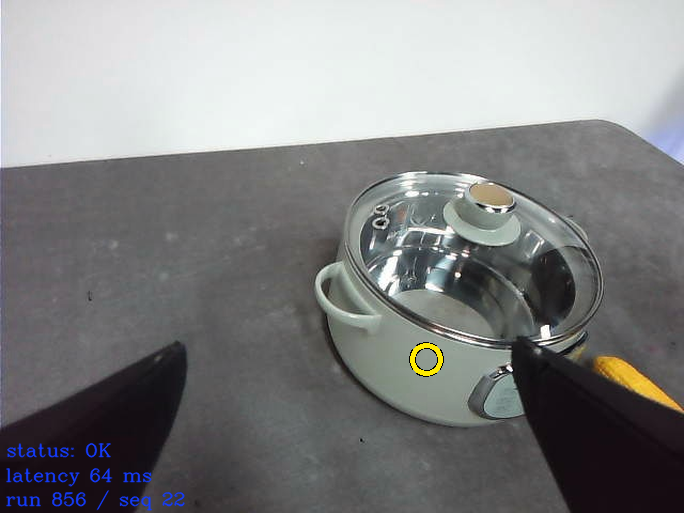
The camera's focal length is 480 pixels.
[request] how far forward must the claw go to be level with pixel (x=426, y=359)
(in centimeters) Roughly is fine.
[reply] 22 cm
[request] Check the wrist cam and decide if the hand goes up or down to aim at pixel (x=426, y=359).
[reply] Down
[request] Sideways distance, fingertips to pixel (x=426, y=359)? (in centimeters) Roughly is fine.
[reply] Right: 6 cm
